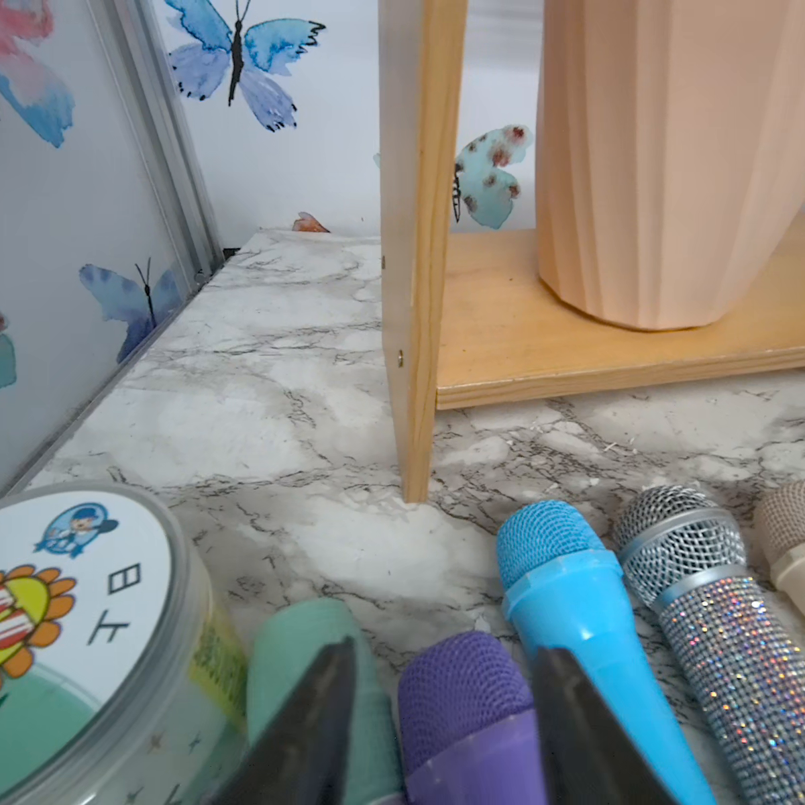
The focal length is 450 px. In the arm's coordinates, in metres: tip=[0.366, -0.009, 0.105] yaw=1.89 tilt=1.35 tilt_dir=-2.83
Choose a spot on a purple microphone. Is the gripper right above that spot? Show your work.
Purple microphone: pixel (469, 730)
Spot straight below the gripper: (439, 750)
Gap right in the picture ≈ 0.009 m
Gap up in the picture ≈ 0.004 m
Picture right, in the arm's axes = (cos(yaw), sin(yaw)) = (cos(1.89), sin(1.89)) = (-0.314, 0.949)
Picture up, in the arm's axes = (-sin(yaw), cos(yaw)) = (-0.949, -0.314)
Move = gap right · picture right + gap up · picture up = 0.009 · (-0.314, 0.949) + 0.004 · (-0.949, -0.314) = (-0.007, 0.007) m
New position = tip + move = (0.366, -0.009) + (-0.007, 0.007) = (0.359, -0.002) m
Distance to move = √((-0.007)² + 0.007²) = 0.010 m
Lined up (within 0.02 m)? 0.010 < 0.02, so yes
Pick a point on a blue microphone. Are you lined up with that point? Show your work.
Blue microphone: pixel (567, 608)
Spot straight below the gripper: (439, 750)
Gap right in the picture ≈ 0.047 m
Gap up in the picture ≈ 0.042 m
Picture right, in the arm's axes = (cos(yaw), sin(yaw)) = (cos(1.89), sin(1.89)) = (-0.314, 0.949)
Picture up, in the arm's axes = (-sin(yaw), cos(yaw)) = (-0.949, -0.314)
Move = gap right · picture right + gap up · picture up = 0.047 · (-0.314, 0.949) + 0.042 · (-0.949, -0.314) = (-0.055, 0.031) m
New position = tip + move = (0.366, -0.009) + (-0.055, 0.031) = (0.311, 0.022) m
Distance to move = √((-0.055)² + 0.031²) = 0.063 m
Lined up (within 0.02 m)? 0.063 ≥ 0.02, so no
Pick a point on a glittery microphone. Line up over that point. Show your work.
Glittery microphone: pixel (795, 753)
Spot straight below the gripper: (439, 750)
Gap right in the picture ≈ 0.112 m
Gap up in the picture ≈ 0.003 m
Picture right, in the arm's axes = (cos(yaw), sin(yaw)) = (cos(1.89), sin(1.89)) = (-0.314, 0.949)
Picture up, in the arm's axes = (-sin(yaw), cos(yaw)) = (-0.949, -0.314)
Move = gap right · picture right + gap up · picture up = 0.112 · (-0.314, 0.949) + 0.003 · (-0.949, -0.314) = (-0.038, 0.105) m
New position = tip + move = (0.366, -0.009) + (-0.038, 0.105) = (0.328, 0.096) m
Distance to move = √((-0.038)² + 0.105²) = 0.112 m
Already lined up (within 0.02 m)? 0.112 ≥ 0.02, so no
